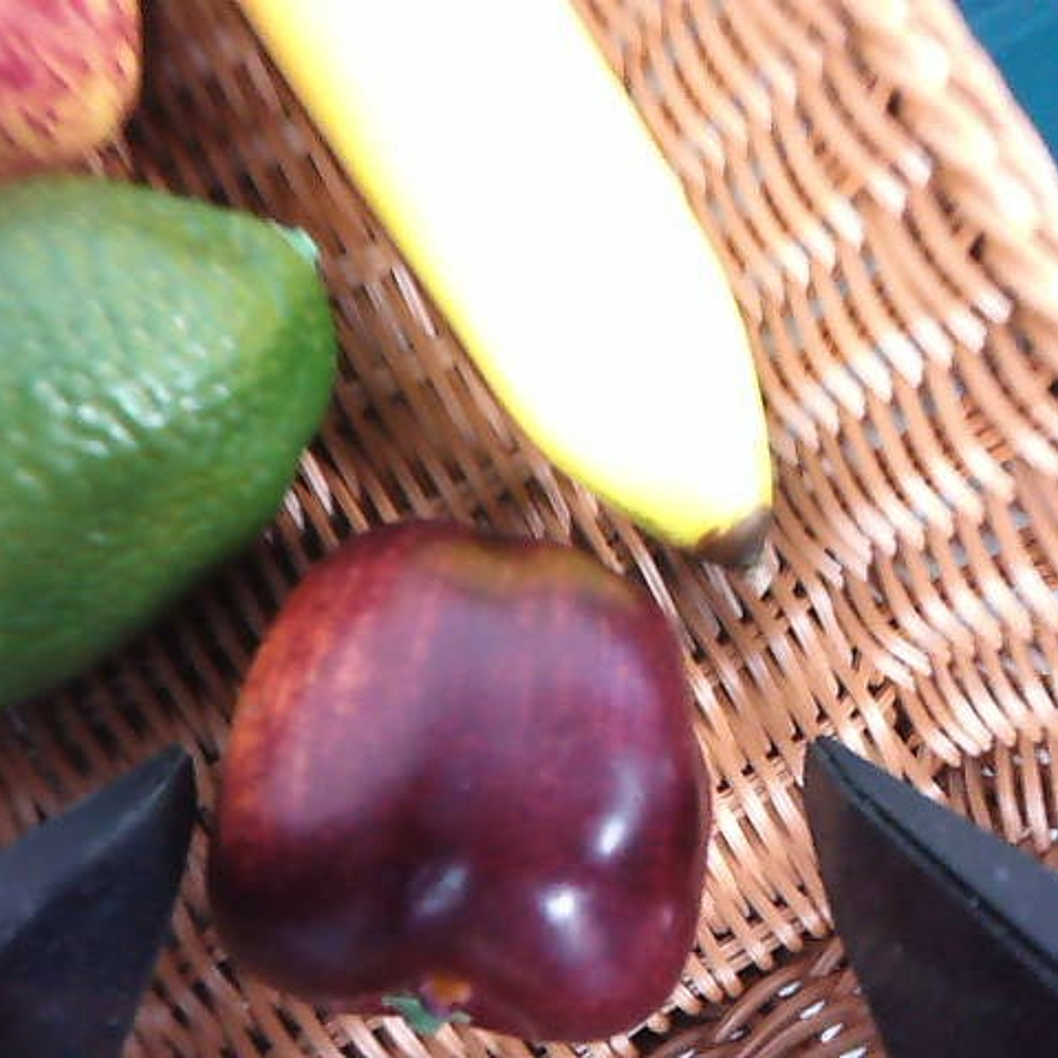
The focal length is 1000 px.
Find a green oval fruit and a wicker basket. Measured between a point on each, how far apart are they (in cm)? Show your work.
Green oval fruit: at (25, 441), depth ≈ 11.3 cm
Wicker basket: at (973, 508), depth ≈ 14.1 cm
Gap in the image plane ≈ 12.0 cm
Depth gap = 14.1 - 11.3 = 2.8 cm
Distance = √(gap in the image plane² + depth gap²) = √(12.0² + 2.8²) = 12.3 cm
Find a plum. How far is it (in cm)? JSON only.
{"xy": [466, 783], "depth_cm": 10.8}
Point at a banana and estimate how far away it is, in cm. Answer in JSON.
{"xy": [532, 265], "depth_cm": 13.2}
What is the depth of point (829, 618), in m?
0.17
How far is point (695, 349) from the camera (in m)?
0.13
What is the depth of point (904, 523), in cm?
15.1
